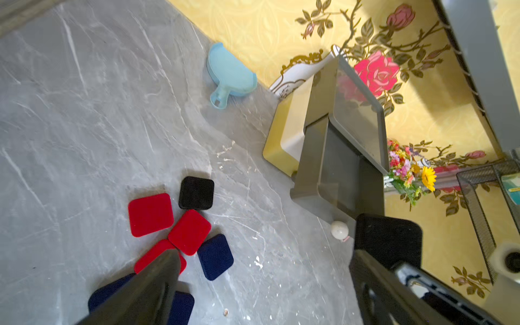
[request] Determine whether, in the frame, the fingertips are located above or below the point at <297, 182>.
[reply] Below.
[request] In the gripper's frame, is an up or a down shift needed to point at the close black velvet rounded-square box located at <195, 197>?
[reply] Down.
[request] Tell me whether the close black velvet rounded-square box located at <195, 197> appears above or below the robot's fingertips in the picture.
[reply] Above.
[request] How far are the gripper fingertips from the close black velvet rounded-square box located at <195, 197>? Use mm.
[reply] Approx. 267 mm.
